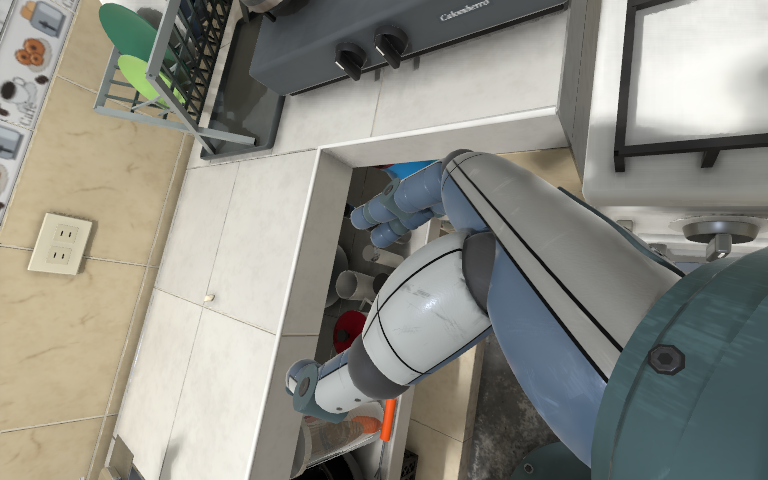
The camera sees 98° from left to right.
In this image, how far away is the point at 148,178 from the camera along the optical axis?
2.558ft

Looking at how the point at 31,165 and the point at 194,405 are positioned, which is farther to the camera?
the point at 31,165

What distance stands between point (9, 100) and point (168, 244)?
365 millimetres

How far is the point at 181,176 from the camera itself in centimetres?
83.5

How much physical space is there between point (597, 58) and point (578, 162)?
0.171 metres

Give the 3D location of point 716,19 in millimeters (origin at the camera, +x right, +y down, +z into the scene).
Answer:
(250, -166, 252)

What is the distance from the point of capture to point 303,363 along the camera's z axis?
141mm

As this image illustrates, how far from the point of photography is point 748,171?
224 millimetres

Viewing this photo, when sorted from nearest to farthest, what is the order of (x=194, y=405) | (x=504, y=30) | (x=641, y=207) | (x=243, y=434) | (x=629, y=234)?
1. (x=629, y=234)
2. (x=641, y=207)
3. (x=504, y=30)
4. (x=243, y=434)
5. (x=194, y=405)

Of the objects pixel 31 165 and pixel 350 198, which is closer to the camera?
pixel 31 165

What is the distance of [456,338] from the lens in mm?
85

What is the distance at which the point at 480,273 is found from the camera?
80mm

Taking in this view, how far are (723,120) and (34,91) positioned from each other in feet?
3.263

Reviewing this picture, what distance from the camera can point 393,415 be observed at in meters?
0.763

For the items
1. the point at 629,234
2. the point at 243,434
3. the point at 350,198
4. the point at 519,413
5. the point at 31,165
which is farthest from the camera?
the point at 519,413

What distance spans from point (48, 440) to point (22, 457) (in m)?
0.039

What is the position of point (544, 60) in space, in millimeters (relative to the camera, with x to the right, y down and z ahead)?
(167, -187, 349)

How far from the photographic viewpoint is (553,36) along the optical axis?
349mm

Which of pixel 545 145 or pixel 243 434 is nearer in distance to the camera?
pixel 545 145

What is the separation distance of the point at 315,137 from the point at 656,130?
17.50 inches

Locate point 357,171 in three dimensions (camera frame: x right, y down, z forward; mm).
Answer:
(-81, -209, 1024)

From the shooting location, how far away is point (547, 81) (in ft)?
1.121

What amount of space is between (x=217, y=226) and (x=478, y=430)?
1056 millimetres
